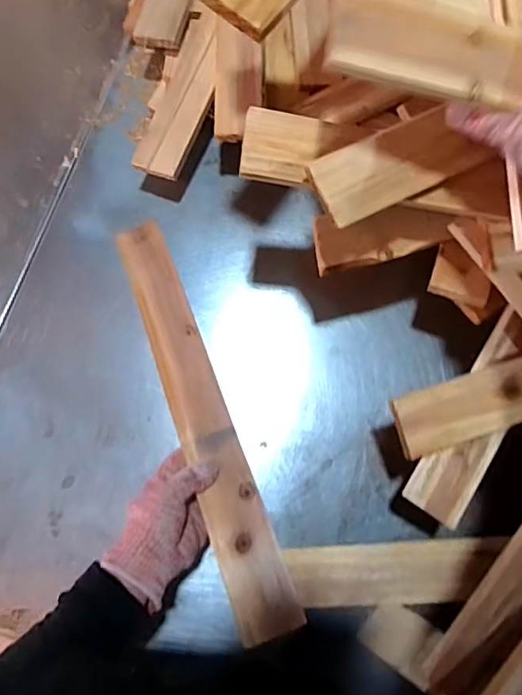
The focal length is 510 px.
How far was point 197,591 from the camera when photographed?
1.955 feet

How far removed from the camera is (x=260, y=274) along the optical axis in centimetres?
68.4

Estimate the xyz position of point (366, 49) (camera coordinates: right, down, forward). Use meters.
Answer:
(0.074, -0.208, 0.344)

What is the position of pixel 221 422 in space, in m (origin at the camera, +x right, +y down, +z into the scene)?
(-0.041, 0.078, 0.553)

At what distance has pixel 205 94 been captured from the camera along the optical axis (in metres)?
0.644

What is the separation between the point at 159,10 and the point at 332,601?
2.481 feet

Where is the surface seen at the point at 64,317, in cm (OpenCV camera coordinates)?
(-24.7, -3.9, 65.0)

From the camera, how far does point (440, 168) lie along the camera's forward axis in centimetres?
43.8

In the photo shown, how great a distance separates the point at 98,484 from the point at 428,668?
1.288 feet

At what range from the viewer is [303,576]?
57.3 cm

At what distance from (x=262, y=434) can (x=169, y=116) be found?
1.387ft

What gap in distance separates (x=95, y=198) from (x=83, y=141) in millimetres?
96

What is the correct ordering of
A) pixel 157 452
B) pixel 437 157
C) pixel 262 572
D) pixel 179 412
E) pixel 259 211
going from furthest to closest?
pixel 259 211 > pixel 157 452 > pixel 179 412 > pixel 262 572 > pixel 437 157

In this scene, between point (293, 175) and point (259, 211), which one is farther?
point (259, 211)

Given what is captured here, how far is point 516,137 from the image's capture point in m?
0.352

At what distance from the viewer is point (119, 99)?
2.423 feet

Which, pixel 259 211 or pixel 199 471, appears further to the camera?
pixel 259 211

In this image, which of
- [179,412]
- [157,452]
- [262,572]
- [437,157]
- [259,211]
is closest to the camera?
[437,157]

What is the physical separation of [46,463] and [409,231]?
49.2 centimetres

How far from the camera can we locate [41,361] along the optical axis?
2.100 ft

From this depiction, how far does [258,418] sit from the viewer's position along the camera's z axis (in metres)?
0.640

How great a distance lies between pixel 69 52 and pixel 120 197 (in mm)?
269

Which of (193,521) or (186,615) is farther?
(186,615)
